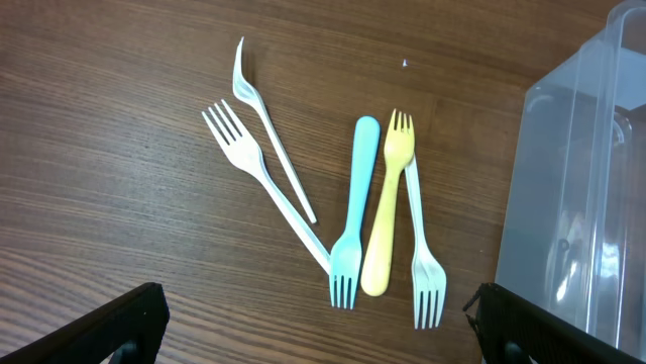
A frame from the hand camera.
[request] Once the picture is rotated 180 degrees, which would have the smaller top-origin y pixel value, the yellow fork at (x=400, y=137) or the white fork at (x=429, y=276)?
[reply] the white fork
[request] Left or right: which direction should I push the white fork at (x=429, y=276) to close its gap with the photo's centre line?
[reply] left
